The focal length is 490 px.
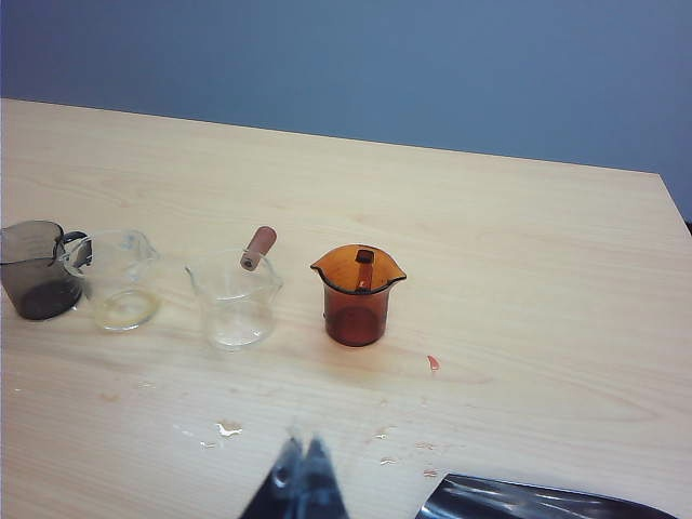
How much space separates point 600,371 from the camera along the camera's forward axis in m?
0.38

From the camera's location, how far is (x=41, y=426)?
0.33 metres

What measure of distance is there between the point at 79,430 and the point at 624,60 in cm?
63.7

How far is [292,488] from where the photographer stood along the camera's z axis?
81mm

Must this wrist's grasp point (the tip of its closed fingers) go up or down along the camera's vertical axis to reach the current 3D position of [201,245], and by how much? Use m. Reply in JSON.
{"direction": "up", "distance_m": 0.049}

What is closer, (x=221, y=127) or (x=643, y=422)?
(x=643, y=422)

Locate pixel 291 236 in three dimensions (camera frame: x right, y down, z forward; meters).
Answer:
(-0.063, -0.022, 0.505)

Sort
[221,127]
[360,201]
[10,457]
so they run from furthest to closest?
1. [221,127]
2. [360,201]
3. [10,457]

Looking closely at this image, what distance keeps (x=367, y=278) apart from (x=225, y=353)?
0.12 metres

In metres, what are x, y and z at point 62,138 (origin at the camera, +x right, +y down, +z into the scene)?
(-0.390, -0.160, 0.665)

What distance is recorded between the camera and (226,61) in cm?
65.8

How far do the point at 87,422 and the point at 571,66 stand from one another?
0.60 meters

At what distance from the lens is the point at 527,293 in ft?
1.46

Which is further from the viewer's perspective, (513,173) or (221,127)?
(221,127)

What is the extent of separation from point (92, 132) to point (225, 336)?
1.487 ft

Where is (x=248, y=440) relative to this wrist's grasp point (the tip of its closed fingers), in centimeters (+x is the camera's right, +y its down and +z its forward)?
(-5.9, 8.3, 22.7)

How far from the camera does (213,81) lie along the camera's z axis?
680 mm

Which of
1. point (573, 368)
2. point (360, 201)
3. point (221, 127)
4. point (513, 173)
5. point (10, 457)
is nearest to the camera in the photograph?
point (10, 457)

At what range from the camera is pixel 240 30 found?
629mm

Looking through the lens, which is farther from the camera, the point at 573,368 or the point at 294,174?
the point at 294,174

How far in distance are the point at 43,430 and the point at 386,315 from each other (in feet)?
0.82

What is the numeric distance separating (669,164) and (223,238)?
0.55 metres

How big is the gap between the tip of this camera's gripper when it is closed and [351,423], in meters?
0.25

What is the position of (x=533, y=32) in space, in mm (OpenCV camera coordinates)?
(205, -255, 560)

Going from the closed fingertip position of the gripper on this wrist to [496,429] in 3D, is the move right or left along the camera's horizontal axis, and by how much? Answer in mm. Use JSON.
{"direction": "right", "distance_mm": 107}

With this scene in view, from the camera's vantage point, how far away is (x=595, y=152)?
0.63 meters

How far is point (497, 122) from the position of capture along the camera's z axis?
633 millimetres
